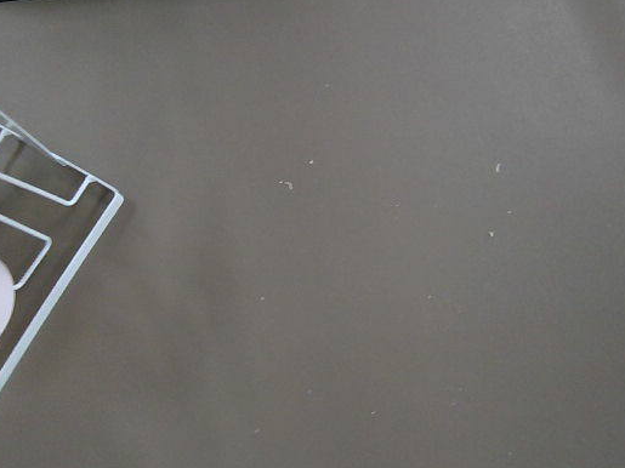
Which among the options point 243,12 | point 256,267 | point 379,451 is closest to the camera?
point 379,451

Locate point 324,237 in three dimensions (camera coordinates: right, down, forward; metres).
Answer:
(0.009, 0.002, 0.436)

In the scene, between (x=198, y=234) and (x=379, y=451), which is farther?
(x=198, y=234)

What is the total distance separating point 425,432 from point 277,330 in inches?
5.10

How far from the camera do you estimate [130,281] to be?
0.428 metres

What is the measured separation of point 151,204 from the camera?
44.3cm

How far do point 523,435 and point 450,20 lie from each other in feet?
1.109

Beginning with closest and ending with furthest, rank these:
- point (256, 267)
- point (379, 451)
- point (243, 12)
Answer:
point (379, 451), point (256, 267), point (243, 12)

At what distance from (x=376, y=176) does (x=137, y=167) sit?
19.0 centimetres

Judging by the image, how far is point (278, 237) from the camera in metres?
0.436

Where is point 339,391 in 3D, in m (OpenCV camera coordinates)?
(0.019, 0.115, 0.409)

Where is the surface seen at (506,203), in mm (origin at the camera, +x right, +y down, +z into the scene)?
(152, -24, 443)

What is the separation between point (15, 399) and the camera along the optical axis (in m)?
0.407

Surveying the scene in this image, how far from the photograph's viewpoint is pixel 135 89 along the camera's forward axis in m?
0.466

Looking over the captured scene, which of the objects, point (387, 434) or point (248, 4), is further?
point (248, 4)

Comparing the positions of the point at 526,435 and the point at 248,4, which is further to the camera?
the point at 248,4

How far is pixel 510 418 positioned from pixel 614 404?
0.256ft

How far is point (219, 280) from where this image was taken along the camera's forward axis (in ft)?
1.405

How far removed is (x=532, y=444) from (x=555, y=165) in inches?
8.46

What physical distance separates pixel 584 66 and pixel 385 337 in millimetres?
282

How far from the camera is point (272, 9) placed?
48.4 cm

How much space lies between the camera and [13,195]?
17.43 inches

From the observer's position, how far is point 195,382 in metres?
0.410
